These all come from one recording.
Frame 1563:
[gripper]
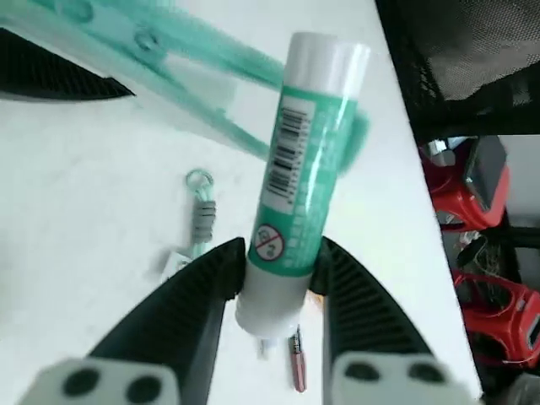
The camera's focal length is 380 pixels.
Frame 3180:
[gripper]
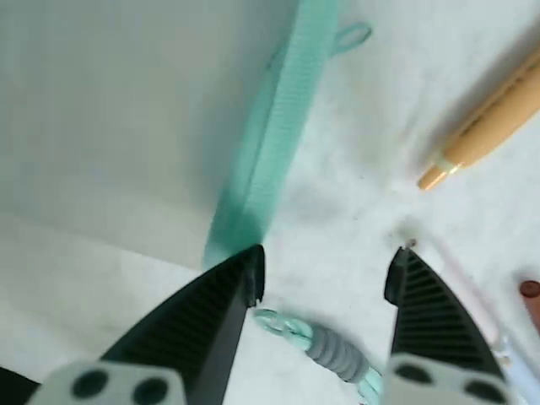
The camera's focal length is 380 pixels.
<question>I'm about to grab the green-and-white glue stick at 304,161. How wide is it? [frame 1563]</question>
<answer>I'd say 2.1 centimeters.</answer>
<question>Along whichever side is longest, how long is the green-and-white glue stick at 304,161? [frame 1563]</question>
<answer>My estimate is 9.9 centimeters.</answer>
